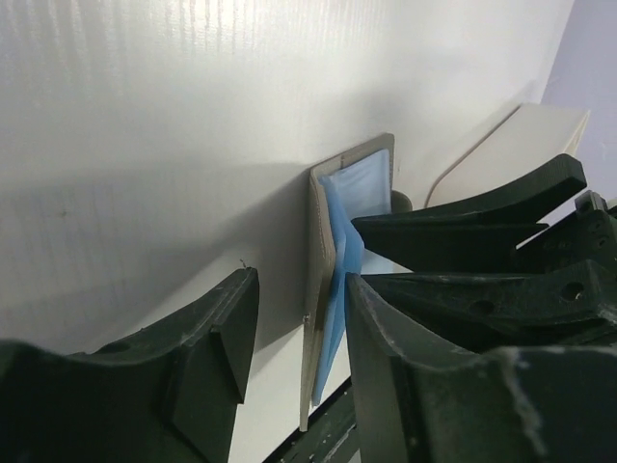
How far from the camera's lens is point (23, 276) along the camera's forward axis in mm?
105

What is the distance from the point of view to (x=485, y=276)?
16.9 cm

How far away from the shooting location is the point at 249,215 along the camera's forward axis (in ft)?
0.553

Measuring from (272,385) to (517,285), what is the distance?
154 millimetres

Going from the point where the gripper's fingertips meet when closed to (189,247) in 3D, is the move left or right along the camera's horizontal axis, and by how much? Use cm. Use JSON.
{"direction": "left", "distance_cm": 4.3}

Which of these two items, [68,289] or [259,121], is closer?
[68,289]

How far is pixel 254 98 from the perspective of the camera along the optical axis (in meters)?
0.148

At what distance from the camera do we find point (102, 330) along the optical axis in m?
0.129

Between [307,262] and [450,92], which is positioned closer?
[307,262]

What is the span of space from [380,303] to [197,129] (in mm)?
86

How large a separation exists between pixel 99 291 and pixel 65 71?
0.067 m

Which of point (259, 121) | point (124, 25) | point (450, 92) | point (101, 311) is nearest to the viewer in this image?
point (124, 25)

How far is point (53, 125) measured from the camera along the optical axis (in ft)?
0.322

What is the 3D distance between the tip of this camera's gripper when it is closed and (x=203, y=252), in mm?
41

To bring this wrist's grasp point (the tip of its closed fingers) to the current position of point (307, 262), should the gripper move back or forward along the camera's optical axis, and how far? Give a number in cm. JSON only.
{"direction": "forward", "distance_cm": 7.0}

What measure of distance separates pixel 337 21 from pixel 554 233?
14.4 cm

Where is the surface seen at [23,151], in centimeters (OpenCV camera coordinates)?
(-7.3, -2.1, 9.5)

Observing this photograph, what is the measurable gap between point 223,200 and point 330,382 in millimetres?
212

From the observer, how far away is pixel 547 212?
187 millimetres

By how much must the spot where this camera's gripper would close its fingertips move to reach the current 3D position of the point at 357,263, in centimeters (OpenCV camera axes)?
(2.5, -0.3, 1.7)

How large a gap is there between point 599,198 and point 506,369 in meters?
0.186

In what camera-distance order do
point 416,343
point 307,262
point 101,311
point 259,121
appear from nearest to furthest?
point 416,343 < point 101,311 < point 259,121 < point 307,262

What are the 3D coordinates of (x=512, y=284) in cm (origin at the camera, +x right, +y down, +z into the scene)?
(8.5, 2.1, 15.7)

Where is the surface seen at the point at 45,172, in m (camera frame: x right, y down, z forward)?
(-0.071, -0.017, 0.100)

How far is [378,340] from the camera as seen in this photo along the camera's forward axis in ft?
0.263

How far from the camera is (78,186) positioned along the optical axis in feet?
0.354
